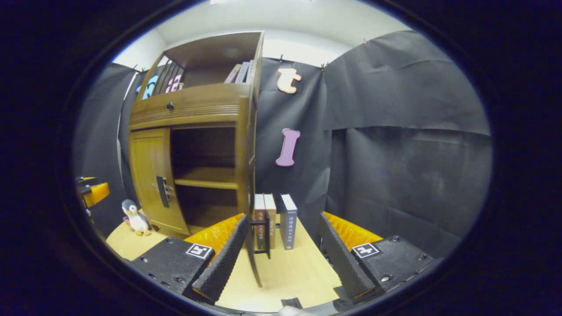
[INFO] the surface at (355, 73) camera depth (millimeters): 665
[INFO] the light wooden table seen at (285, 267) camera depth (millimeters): 407
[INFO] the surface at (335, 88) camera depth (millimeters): 906
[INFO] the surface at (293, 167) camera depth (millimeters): 1076
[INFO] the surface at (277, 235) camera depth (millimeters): 639
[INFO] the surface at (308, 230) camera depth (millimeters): 1136
